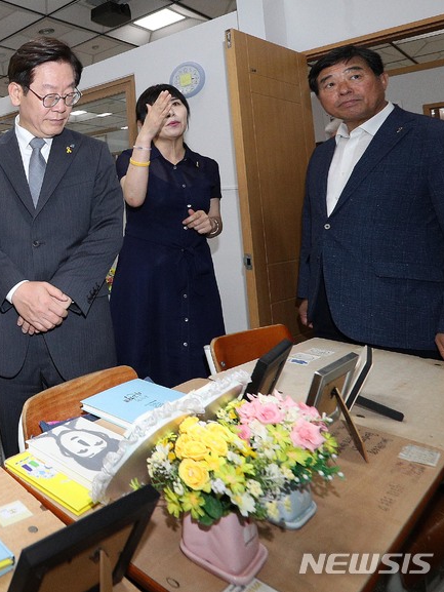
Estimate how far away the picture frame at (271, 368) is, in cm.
84.3
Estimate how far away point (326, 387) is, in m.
0.89
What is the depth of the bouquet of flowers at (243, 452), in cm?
62.0
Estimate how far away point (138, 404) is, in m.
1.19
